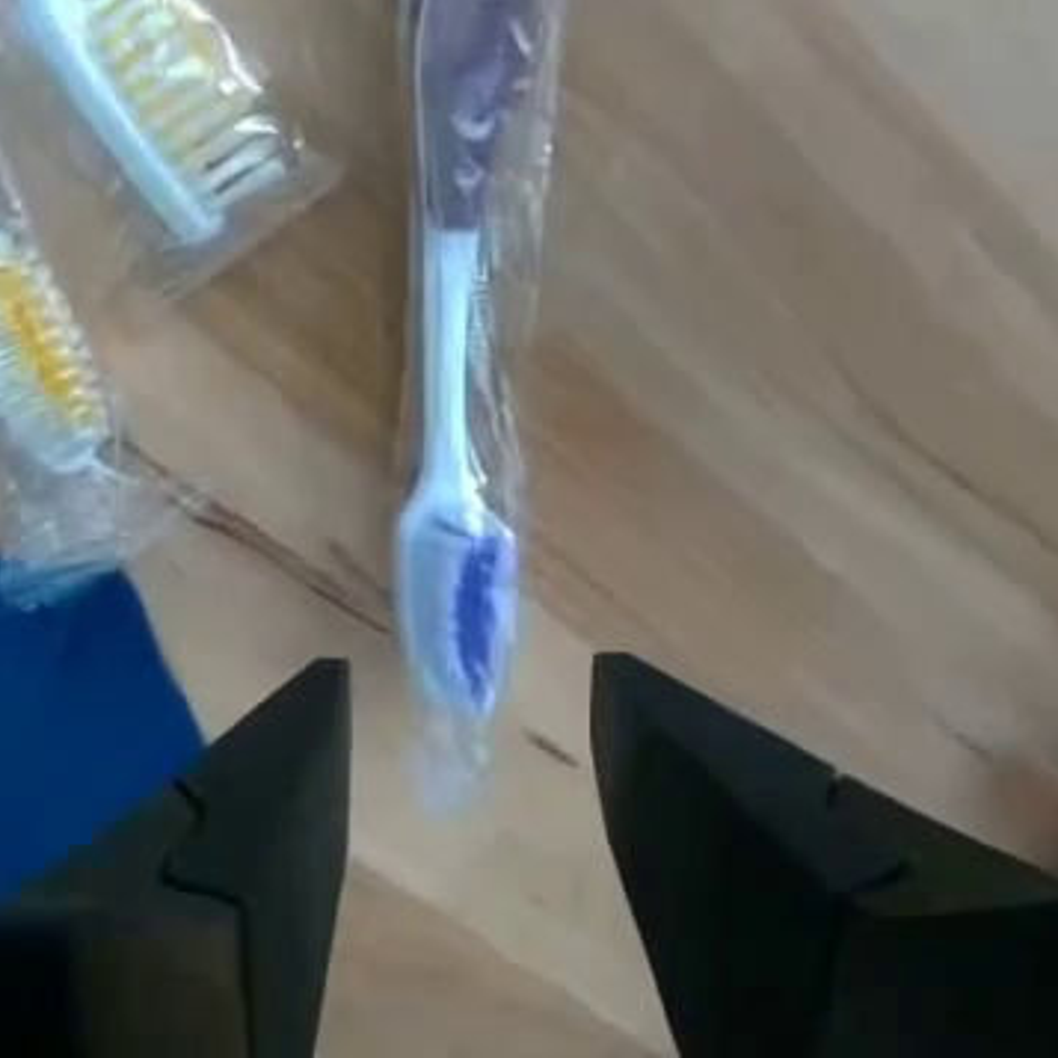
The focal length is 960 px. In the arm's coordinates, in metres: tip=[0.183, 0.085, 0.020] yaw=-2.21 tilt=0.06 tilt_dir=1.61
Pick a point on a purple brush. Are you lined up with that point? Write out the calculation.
Purple brush: pixel (463, 437)
Going straight down, the gripper lands at: (485, 608)
Error right in the picture ≈ -0.003 m
Error up in the picture ≈ 0.021 m
Picture right, in the arm's axes = (cos(yaw), sin(yaw)) = (cos(-2.21), sin(-2.21)) = (-0.597, -0.803)
Picture up, in the arm's axes = (-sin(yaw), cos(yaw)) = (0.803, -0.597)
Move = error right × picture right + error up × picture up = -0.003 × (-0.597, -0.803) + 0.021 × (0.803, -0.597) = (0.019, -0.010) m
Goal = tip + move = (0.183, 0.085) + (0.019, -0.010) = (0.202, 0.075) m
Length of the move = √(0.019² + (-0.010)²) = 0.021 m
Lined up (within 0.02 m)? 0.021 ≥ 0.02, so no
